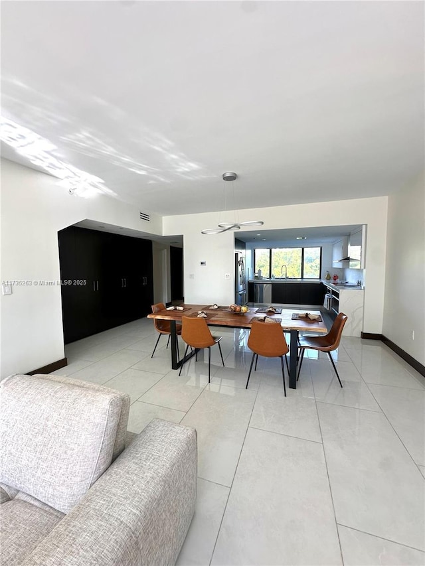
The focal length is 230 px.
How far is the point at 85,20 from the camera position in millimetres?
1175

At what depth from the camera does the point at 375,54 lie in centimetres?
138

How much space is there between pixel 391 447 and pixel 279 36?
9.49 ft

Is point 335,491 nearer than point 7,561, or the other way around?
point 7,561

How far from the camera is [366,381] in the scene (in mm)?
2889

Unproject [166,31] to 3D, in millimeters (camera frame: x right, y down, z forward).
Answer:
(-243, -1324, 1232)

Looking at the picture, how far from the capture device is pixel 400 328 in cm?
364

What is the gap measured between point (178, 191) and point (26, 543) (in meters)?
3.86

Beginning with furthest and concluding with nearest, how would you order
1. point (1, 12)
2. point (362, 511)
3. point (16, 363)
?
point (16, 363)
point (362, 511)
point (1, 12)

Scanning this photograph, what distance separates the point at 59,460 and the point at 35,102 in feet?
7.60

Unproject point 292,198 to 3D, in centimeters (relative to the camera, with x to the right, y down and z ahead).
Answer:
(146, -155, 427)

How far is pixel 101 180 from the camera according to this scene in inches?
131

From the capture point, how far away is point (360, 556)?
117cm

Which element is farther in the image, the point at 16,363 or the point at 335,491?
the point at 16,363

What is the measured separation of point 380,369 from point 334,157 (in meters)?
2.82

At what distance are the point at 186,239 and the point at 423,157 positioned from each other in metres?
4.26

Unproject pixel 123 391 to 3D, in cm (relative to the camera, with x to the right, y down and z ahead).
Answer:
(-104, 127, 276)

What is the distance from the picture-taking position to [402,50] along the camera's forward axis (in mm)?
1354

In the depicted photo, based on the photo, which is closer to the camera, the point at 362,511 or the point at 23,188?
the point at 362,511

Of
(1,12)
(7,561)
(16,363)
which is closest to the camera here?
(7,561)

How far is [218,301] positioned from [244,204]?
7.32ft

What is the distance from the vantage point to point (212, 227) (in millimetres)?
5340

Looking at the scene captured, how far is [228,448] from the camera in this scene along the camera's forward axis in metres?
1.85
